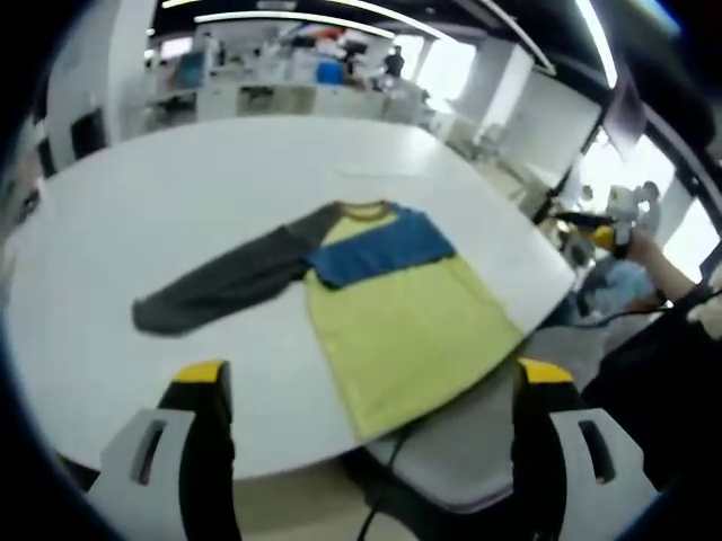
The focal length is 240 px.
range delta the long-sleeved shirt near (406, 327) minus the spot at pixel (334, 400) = 102 millimetres
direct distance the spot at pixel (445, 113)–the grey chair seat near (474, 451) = 3264 millimetres
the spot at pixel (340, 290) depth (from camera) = 381 millimetres
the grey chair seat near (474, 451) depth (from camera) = 242 millimetres
